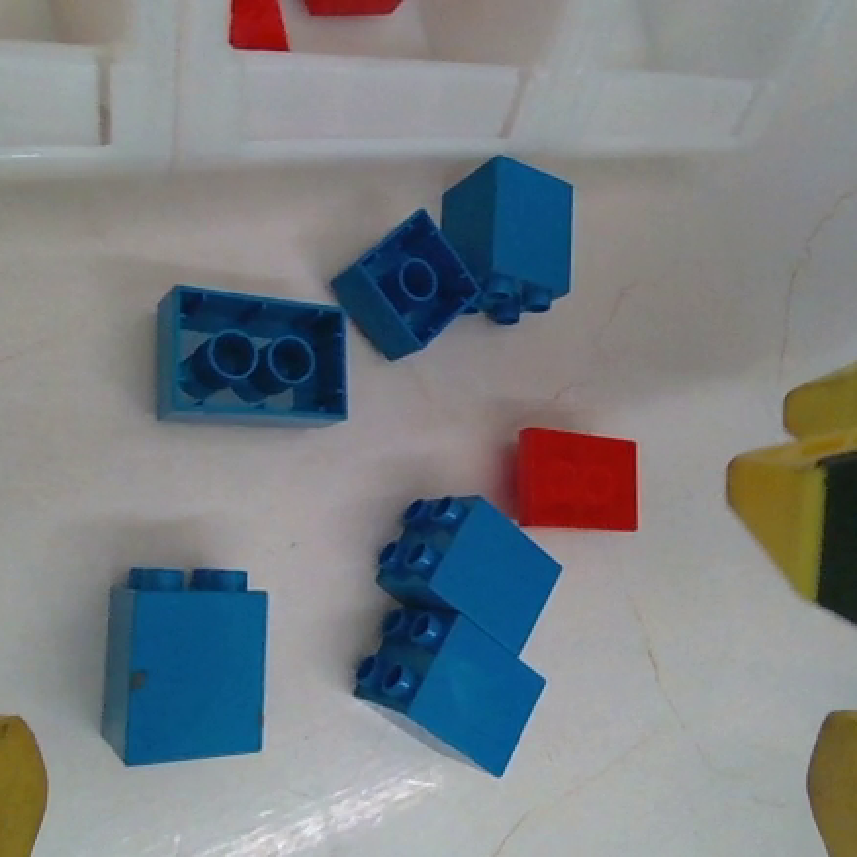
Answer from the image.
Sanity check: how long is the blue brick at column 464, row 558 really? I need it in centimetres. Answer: My estimate is 4.8 centimetres.
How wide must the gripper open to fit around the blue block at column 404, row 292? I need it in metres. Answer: Around 0.037 metres, I'd say.
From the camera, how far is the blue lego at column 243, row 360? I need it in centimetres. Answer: 20.4 centimetres, roughly.
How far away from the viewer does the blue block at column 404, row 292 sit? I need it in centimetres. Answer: About 22.7 centimetres.
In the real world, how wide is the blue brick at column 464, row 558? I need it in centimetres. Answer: It's about 3.3 centimetres across.
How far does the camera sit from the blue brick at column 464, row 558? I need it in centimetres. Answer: Close to 21.8 centimetres.
